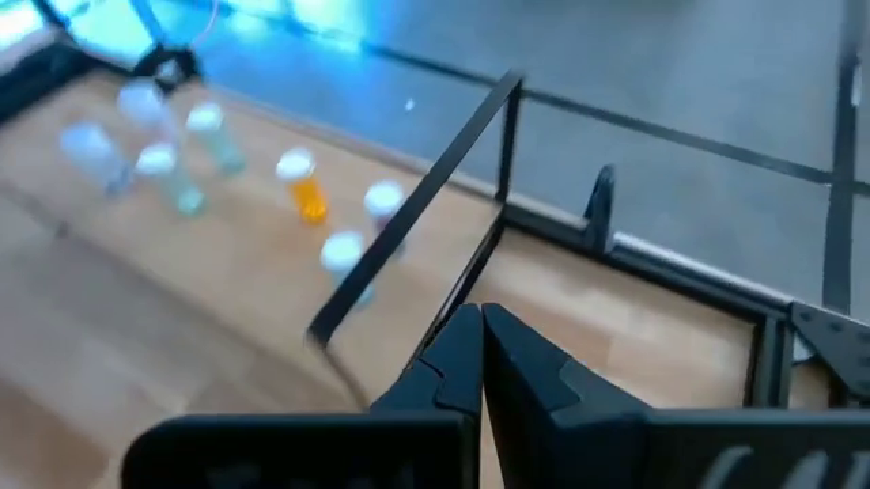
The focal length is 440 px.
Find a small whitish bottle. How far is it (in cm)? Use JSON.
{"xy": [207, 124], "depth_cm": 37.2}
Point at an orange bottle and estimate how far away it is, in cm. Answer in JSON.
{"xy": [294, 170], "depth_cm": 33.4}
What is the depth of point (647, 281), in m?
0.40
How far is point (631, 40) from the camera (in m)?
2.16
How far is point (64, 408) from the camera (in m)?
0.34
